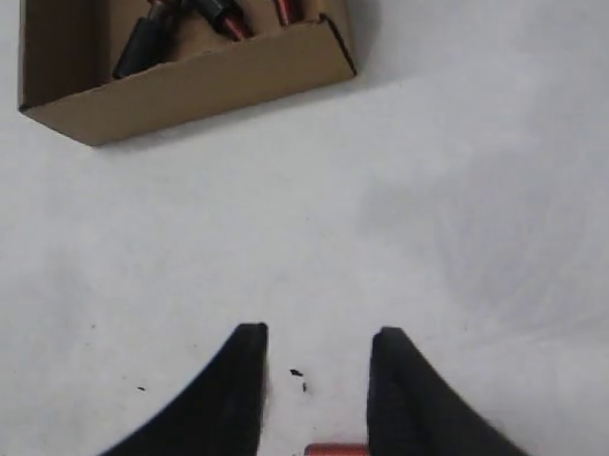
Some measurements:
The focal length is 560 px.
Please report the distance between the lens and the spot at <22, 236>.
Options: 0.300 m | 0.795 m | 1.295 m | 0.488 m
0.300 m
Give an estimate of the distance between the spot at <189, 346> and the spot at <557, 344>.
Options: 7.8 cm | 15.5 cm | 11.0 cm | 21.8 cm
15.5 cm
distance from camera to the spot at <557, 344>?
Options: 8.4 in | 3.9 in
8.4 in
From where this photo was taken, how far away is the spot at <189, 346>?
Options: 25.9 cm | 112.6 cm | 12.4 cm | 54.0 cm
25.9 cm
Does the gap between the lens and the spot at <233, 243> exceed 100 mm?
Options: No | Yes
Yes
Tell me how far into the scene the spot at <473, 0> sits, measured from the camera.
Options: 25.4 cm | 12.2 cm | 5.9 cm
25.4 cm
